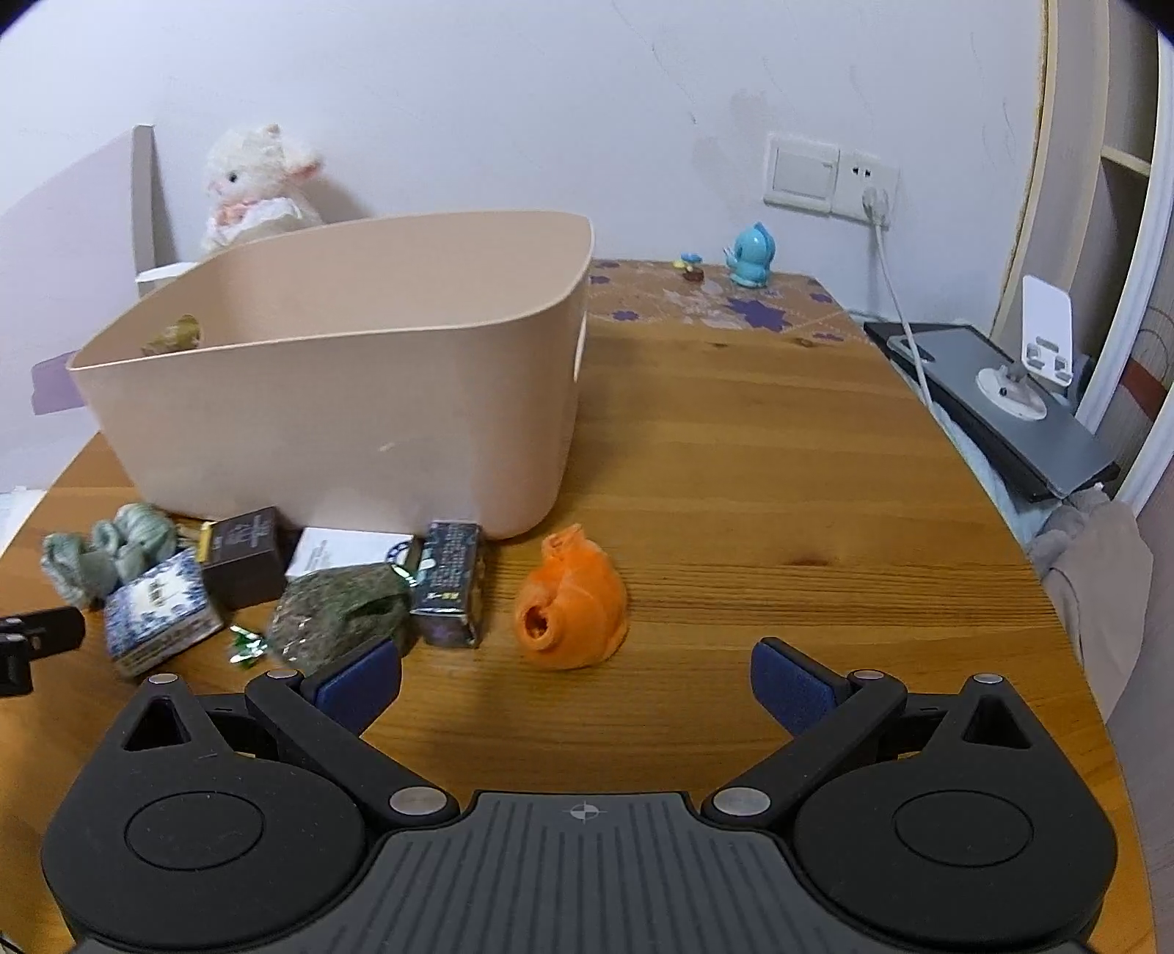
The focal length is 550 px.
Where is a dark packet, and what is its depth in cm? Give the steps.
Location: (452, 584)
Endpoints: (416, 584), (480, 585)
Span in the image = √((480 - 416)² + (585 - 584)²) = 64 px
Physical span ≈ 2.7 cm
Depth = focal length × physical span / span in the image = 550 × 2.7 / 64 = 23.2 cm
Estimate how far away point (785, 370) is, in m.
0.406
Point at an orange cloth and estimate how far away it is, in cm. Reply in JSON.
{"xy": [577, 610], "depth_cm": 20.5}
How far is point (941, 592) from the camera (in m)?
0.241
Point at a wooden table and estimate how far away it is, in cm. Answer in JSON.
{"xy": [771, 470], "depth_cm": 31.1}
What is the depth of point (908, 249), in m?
0.566
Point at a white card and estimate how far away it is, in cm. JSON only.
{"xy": [345, 551], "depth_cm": 24.2}
